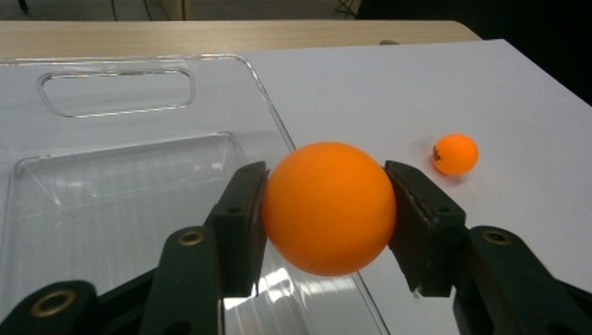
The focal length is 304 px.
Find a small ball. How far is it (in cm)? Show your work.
Pixel: (455, 155)
Endpoints: (455, 135), (455, 176)
Size in the image = 176 - 135 = 41 px
Real size ≈ 3.9 cm
Distance = focal length · real size / size in the image = 304 · 3.9 / 41 = 28.9 cm
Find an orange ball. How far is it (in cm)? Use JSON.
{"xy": [328, 208], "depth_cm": 6.9}
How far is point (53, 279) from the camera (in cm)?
17.1
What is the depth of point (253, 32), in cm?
41.2
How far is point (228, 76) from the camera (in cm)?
21.5
